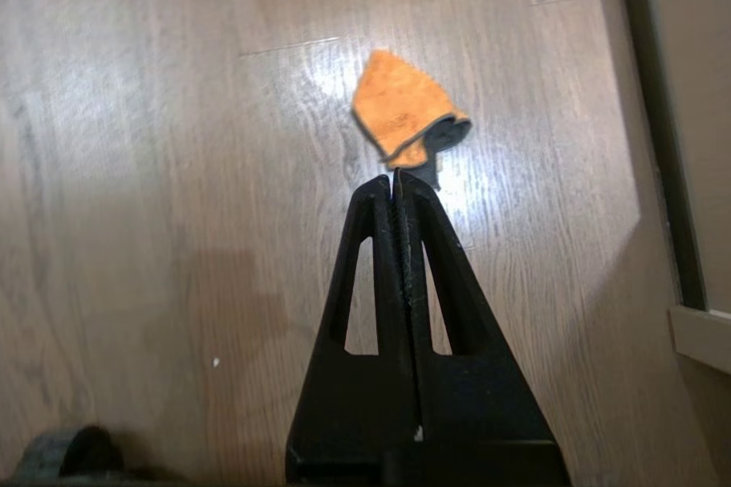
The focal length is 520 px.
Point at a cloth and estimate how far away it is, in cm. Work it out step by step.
Location: (400, 108)
Edge pixels: (354, 91), (455, 145)
Size in the image = sqrt((455 - 354)^2 + (145 - 91)^2) = 115 px
Physical size ≈ 14.9 cm
Distance from the camera = focal length * physical size / size in the image = 520 * 14.9 / 115 = 67.4 cm
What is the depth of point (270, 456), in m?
0.65
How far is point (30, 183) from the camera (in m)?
0.66
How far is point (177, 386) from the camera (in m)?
0.65
